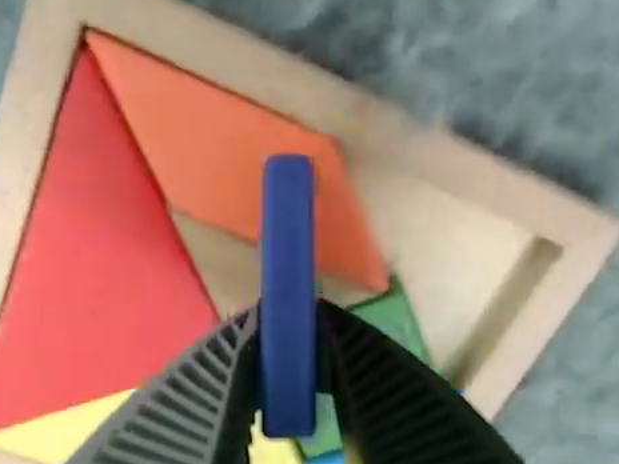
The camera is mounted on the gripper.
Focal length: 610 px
**What distance is there between the red triangle at [91, 267] and the square wooden tray at [318, 94] in mm? Digits only.**
55

**What distance is there between the surface at [80, 378] and the surface at [8, 358] in mm? Digits only.**
15

**What distance is there between the surface at [516, 218] and the surface at [224, 138] in mm? Digits only.**
55

